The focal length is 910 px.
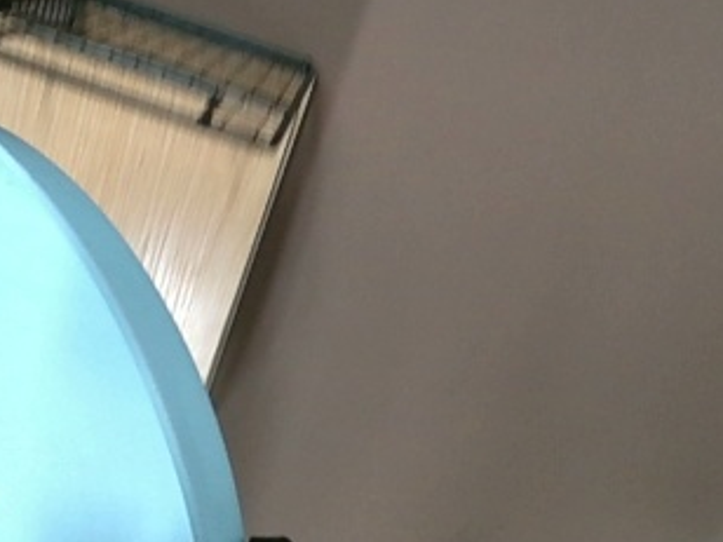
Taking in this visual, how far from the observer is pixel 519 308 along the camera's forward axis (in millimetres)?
632

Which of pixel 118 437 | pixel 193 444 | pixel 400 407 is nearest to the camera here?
pixel 193 444

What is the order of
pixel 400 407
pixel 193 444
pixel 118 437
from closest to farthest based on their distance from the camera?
pixel 193 444 → pixel 118 437 → pixel 400 407

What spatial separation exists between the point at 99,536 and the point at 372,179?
44.6 centimetres

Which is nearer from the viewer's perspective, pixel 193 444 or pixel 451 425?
pixel 193 444

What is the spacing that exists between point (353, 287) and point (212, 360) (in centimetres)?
17.6

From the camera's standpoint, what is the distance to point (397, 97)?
0.582 meters

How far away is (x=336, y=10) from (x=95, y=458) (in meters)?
0.440

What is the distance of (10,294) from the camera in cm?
17.2

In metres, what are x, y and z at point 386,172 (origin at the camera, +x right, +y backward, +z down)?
(0.015, -0.599, -0.065)

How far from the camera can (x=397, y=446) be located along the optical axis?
26.52 inches

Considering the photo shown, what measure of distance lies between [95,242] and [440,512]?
588mm

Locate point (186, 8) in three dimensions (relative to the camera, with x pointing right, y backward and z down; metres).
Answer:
(-0.110, -0.562, -0.166)

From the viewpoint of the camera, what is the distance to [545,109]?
1.915ft

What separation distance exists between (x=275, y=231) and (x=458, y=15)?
184mm

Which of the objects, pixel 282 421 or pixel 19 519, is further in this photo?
pixel 282 421

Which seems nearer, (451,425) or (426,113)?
(426,113)

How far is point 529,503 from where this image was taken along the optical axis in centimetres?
68.8

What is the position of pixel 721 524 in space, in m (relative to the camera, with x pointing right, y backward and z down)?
(0.263, -0.690, 0.186)

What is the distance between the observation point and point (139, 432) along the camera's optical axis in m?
0.164

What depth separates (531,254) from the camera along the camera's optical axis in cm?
61.8

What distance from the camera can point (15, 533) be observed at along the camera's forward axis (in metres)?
0.186

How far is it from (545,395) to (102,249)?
54.7 cm
